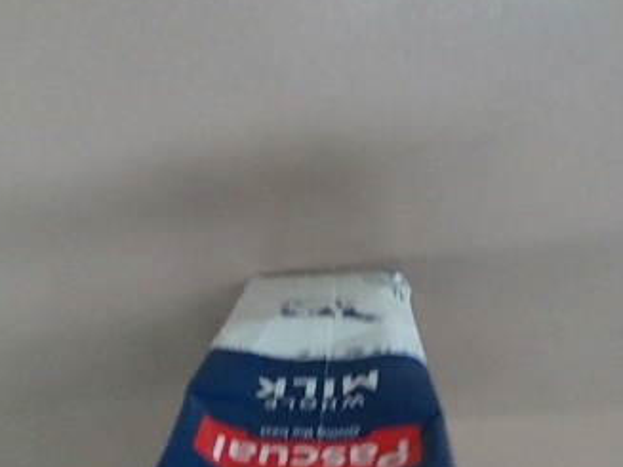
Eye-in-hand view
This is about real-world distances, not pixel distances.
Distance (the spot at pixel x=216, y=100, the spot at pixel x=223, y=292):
8.6 centimeters
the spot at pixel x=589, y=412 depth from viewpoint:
34.1 centimeters
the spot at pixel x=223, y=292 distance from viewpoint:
33.8 centimeters
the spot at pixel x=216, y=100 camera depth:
31.7 centimeters
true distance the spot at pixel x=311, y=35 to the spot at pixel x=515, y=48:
8.5 centimeters
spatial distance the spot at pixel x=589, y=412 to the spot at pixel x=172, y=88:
24.1 centimeters
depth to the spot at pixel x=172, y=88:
31.7 centimeters
